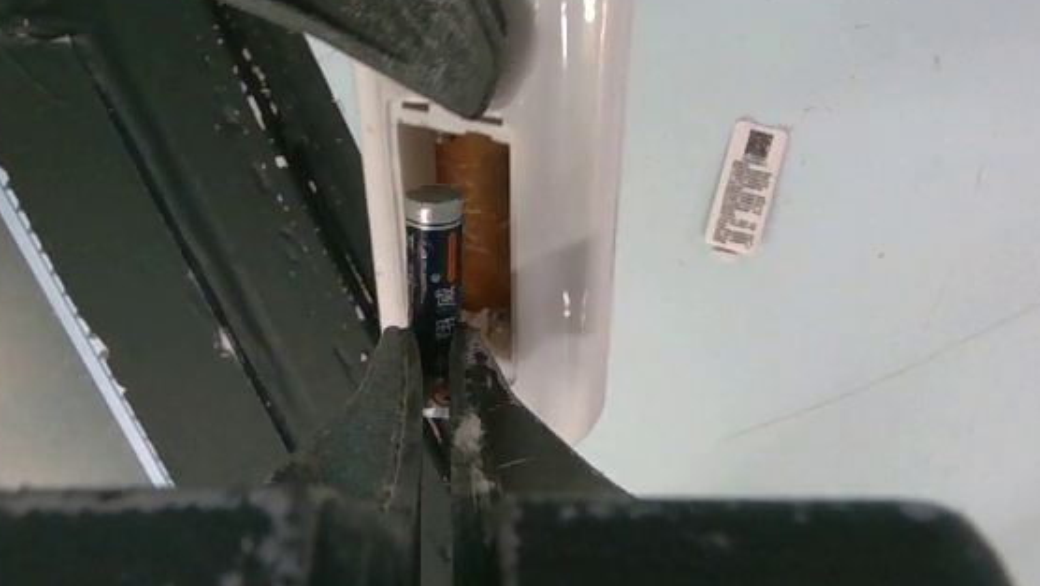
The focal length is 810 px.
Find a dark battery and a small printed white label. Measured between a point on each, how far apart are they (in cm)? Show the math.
Dark battery: at (433, 205), depth ~ 12.8 cm
Small printed white label: at (758, 145), depth ~ 35.0 cm
Difference in the image plane ~ 14.5 cm
Depth difference = 35.0 - 12.8 = 22.2 cm
Distance = sqrt(difference in the image plane**2 + depth difference**2) = sqrt(14.5**2 + 22.2**2) = 26.5 cm
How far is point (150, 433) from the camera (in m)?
0.377
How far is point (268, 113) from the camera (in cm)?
35.5
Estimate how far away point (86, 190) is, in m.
0.360
